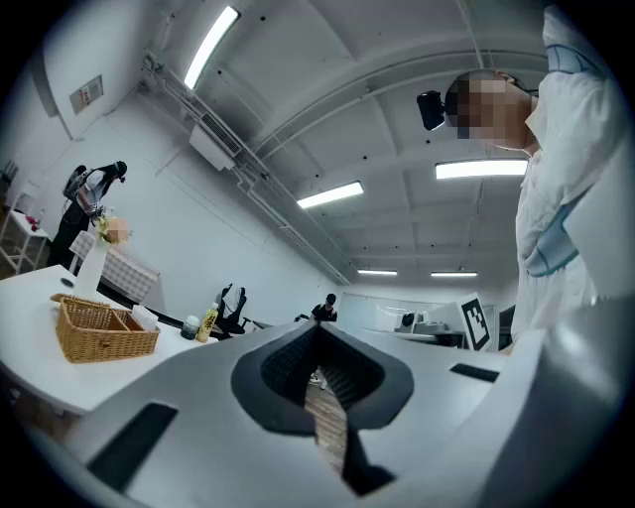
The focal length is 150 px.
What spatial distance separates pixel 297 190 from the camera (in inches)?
133.94

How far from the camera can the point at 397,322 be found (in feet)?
13.778

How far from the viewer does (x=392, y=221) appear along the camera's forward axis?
3.356 metres

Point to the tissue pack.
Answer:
(145, 318)

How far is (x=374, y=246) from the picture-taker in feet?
15.420

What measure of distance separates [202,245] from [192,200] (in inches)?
32.67

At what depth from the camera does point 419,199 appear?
2.711 metres

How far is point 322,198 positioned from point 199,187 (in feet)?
7.494

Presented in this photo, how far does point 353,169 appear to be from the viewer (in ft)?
8.197

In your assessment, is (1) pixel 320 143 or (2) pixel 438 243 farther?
(2) pixel 438 243

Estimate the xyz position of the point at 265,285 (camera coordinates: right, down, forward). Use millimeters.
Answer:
(-1178, 789, 3324)

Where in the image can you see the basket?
[100,328]

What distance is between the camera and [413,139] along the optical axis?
67.84 inches

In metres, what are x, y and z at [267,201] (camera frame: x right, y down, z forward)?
(-1.023, -1.034, 2.970)

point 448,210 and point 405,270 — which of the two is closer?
point 448,210

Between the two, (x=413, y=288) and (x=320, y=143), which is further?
(x=413, y=288)

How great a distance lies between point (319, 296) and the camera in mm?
4921

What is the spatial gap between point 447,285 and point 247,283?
19.094 feet

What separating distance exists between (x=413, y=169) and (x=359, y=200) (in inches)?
52.41
